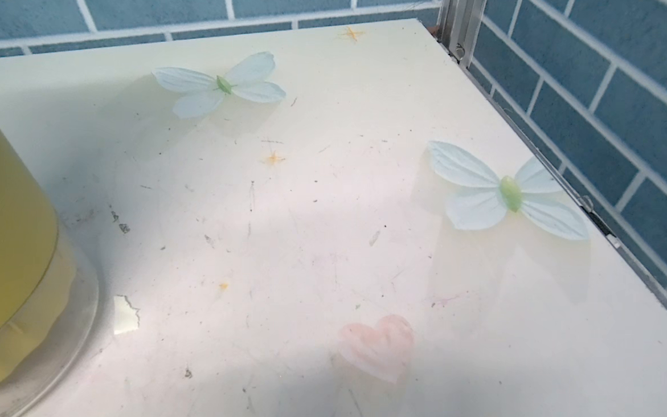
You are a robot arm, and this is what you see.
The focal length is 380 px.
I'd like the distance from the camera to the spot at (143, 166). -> 0.267 m
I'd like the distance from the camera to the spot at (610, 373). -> 0.177 m
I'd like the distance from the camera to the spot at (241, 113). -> 0.312 m
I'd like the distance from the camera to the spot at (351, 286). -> 0.205 m
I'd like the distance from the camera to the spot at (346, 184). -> 0.259 m
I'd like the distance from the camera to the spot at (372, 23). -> 0.432 m
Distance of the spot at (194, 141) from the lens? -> 0.286 m
